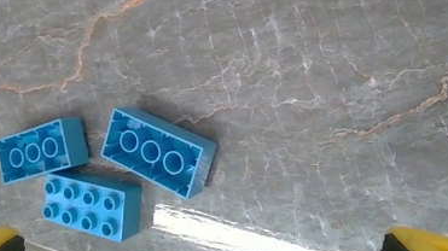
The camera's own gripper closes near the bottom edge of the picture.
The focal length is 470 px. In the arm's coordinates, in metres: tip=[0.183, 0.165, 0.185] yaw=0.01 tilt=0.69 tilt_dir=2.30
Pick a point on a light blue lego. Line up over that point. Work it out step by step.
Light blue lego: pixel (86, 202)
Spot straight below the gripper: (357, 151)
Error right in the picture ≈ -0.159 m
Error up in the picture ≈ -0.037 m
Picture right, in the arm's axes = (cos(yaw), sin(yaw)) = (cos(0.01), sin(0.01)) = (1.000, 0.010)
Picture up, in the arm's axes = (-sin(yaw), cos(yaw)) = (-0.010, 1.000)
Move = error right · picture right + error up · picture up = -0.159 · (1.000, 0.010) + (-0.037) · (-0.010, 1.000) = (-0.159, -0.039) m
Goal = tip + move = (0.183, 0.165) + (-0.159, -0.039) = (0.024, 0.126) m
Length of the move = √((-0.159)² + (-0.039)²) = 0.164 m
Lined up before moving (within 0.02 m)? 0.164 ≥ 0.02, so no
